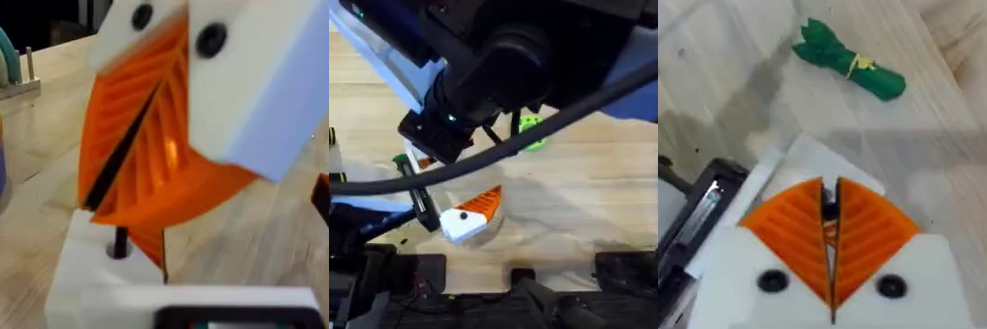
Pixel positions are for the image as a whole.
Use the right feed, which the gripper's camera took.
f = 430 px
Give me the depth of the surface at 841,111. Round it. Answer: roughly 39 centimeters
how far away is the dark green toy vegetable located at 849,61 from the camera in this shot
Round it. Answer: roughly 36 centimeters
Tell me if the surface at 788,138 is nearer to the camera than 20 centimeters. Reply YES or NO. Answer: NO
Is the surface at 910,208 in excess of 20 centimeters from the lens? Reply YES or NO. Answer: YES
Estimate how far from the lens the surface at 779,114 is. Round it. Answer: roughly 39 centimeters
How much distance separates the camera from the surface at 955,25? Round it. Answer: roughly 38 centimeters
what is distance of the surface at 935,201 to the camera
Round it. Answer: roughly 38 centimeters
